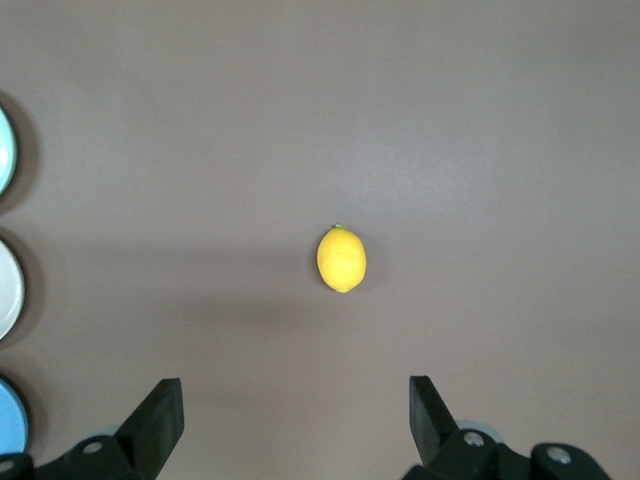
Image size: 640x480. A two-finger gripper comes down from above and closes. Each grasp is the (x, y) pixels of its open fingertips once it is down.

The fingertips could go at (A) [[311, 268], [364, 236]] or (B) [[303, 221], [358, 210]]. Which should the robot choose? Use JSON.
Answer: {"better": "A", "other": "misses"}

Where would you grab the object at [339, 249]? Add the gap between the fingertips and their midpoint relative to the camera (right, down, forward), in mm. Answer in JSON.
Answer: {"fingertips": [[310, 261], [372, 257]], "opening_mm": 85, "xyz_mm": [26, 24, 532]}

